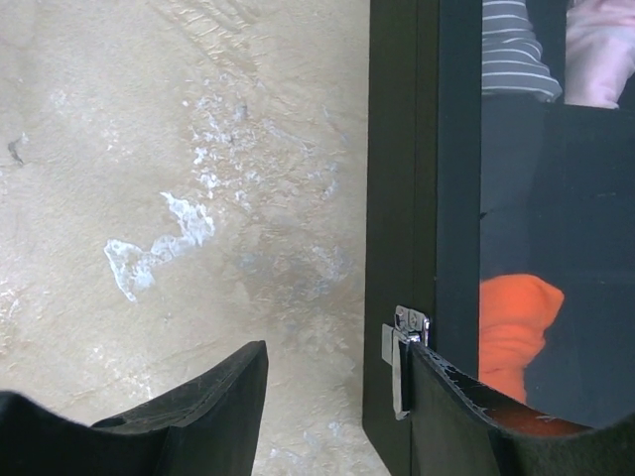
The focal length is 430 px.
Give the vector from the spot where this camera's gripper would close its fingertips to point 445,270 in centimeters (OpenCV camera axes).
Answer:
(4.4, -2.5, 2.0)

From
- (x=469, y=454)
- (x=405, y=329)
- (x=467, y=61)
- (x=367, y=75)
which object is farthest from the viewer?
(x=367, y=75)

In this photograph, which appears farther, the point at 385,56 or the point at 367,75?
the point at 367,75

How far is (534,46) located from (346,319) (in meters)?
0.180

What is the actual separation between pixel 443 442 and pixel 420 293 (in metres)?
0.095

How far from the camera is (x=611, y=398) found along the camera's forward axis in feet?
0.748

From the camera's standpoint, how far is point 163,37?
0.759ft

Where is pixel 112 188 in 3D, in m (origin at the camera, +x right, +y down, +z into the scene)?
(-0.105, -0.025, 0.226)

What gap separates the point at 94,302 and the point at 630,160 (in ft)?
0.991

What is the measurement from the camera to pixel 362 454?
0.802 ft

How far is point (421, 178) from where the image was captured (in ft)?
0.592

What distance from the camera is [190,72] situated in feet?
0.765

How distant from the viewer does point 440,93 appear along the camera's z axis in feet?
0.543

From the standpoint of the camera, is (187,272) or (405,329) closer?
(405,329)

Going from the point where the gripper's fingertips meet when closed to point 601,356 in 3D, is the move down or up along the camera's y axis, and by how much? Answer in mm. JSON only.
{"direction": "down", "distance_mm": 28}

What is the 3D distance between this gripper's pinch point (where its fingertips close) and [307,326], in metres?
0.096

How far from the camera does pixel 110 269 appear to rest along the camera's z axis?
226 millimetres

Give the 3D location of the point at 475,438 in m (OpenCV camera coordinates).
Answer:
(0.025, 0.032, 0.066)

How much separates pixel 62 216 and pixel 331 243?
13.9cm

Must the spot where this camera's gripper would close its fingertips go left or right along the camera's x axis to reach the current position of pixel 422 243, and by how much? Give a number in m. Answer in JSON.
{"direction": "right", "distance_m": 0.038}

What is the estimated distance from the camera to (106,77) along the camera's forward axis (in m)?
0.227

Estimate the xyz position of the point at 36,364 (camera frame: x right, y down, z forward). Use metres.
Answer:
(-0.140, 0.063, 0.220)

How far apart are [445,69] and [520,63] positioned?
8.1 centimetres

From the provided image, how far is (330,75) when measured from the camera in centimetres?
24.5

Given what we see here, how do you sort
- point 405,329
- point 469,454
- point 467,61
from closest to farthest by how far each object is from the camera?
1. point 469,454
2. point 467,61
3. point 405,329

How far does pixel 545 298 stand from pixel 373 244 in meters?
0.096
